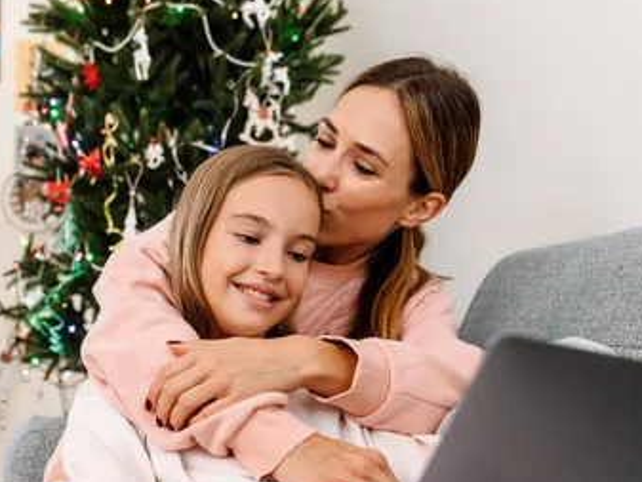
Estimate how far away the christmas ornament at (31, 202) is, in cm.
375.2
